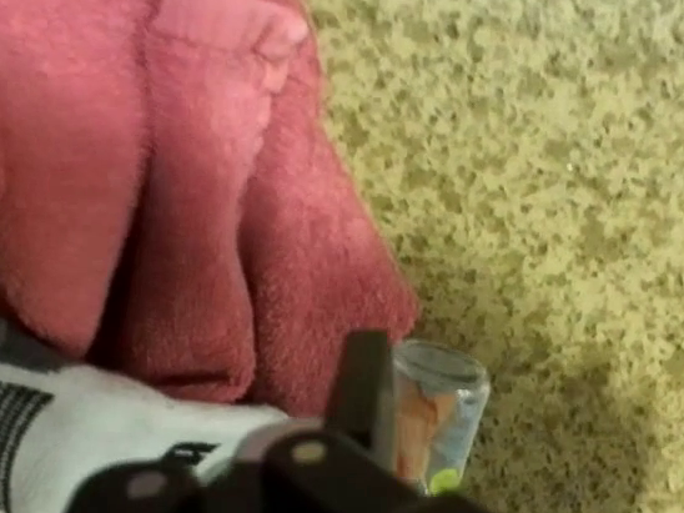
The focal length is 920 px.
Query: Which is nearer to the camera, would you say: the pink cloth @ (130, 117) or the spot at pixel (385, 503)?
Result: The spot at pixel (385, 503).
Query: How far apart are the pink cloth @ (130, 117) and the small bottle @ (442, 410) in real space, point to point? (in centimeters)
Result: Best guess: 12 cm.
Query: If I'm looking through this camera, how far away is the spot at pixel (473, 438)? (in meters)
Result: It's roughly 0.31 m from the lens.
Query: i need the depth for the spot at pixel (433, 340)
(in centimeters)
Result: 31 cm from the camera.
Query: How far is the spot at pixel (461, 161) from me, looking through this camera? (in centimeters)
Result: I'd estimate 29 cm.
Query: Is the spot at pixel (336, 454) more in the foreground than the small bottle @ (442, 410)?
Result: Yes.
